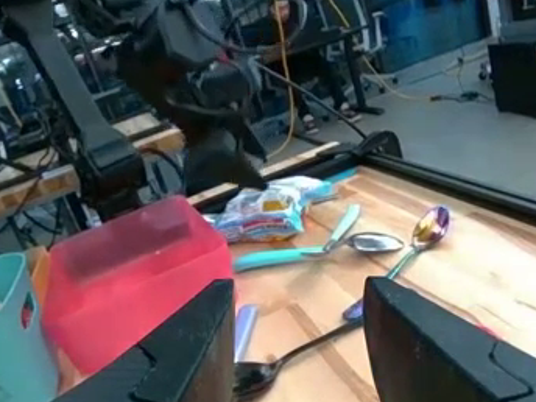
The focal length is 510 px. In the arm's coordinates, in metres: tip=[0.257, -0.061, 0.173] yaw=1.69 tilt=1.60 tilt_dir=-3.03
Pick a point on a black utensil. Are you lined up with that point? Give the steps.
Black utensil: pixel (254, 373)
Going straight down, the gripper lands: below the picture
Offset right in the picture ≈ -0.075 m
Offset up in the picture ≈ 0.232 m
Picture right, in the arm's axes = (cos(yaw), sin(yaw)) = (cos(1.69), sin(1.69)) = (-0.119, 0.993)
Picture up, in the arm's axes = (-sin(yaw), cos(yaw)) = (-0.993, -0.119)
Move = offset right × picture right + offset up × picture up = -0.075 × (-0.119, 0.993) + 0.232 × (-0.993, -0.119) = (-0.221, -0.102) m
Target = tip + move = (0.257, -0.061) + (-0.221, -0.102) = (0.036, -0.163) m
Length of the move = √((-0.221)² + (-0.102)²) = 0.243 m
Lined up (within 0.02 m)? 0.243 ≥ 0.02, so no
